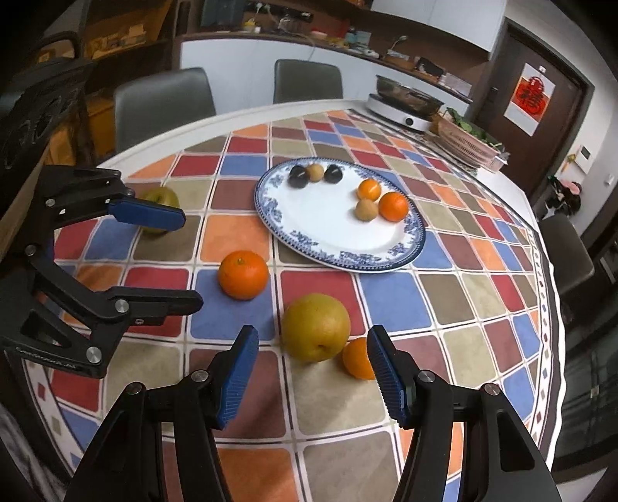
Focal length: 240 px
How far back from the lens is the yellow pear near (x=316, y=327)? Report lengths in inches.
5.6
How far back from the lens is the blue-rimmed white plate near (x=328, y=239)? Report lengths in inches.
9.8
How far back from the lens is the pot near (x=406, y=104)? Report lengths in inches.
23.5
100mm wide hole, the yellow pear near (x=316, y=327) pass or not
Yes.
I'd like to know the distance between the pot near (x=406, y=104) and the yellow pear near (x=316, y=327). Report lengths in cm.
78.1
